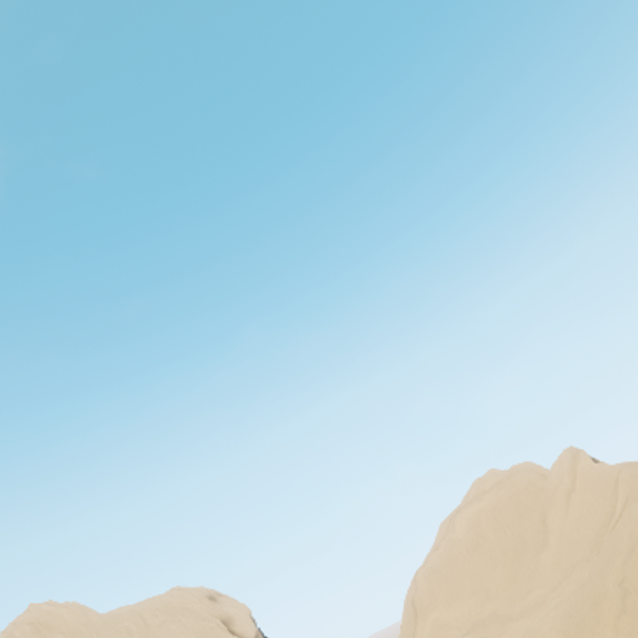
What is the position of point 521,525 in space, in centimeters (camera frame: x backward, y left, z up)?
(-2195, -648, -664)

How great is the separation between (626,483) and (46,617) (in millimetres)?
82686

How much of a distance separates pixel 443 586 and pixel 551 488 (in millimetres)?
5467

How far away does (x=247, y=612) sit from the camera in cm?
8153

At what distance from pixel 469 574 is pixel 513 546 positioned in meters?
1.94

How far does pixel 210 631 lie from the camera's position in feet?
238

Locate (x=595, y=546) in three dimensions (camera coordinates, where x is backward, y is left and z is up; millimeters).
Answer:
(-19297, -7677, -6276)

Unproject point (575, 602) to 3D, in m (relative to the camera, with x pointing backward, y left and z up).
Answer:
(-17.06, -6.22, -6.92)

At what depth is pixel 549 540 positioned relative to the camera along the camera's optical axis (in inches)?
818

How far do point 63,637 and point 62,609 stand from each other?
4508 millimetres

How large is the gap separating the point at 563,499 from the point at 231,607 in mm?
71219

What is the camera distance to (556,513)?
20.7 m

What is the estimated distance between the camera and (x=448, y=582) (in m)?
23.0

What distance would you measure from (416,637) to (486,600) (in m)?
3.36

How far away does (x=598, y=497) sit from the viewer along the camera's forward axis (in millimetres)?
19689

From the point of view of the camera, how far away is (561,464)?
69.2ft

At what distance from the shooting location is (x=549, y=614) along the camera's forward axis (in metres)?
18.3

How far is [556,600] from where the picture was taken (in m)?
18.6
